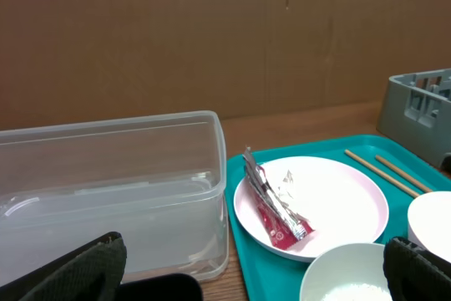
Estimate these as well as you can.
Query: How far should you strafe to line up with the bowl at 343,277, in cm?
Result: right: 7.9 centimeters
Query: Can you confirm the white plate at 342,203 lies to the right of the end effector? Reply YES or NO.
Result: YES
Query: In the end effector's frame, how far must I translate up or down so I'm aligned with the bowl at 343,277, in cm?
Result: down: 13.7 centimeters
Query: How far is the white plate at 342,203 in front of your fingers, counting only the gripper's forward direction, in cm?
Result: 21.3 centimeters
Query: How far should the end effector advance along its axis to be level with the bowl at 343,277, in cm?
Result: 9.9 centimeters
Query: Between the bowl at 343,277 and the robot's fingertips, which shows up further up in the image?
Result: the robot's fingertips
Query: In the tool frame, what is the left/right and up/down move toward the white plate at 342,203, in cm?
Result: right: 11.0 centimeters, then down: 14.1 centimeters
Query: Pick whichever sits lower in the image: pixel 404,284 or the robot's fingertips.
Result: pixel 404,284
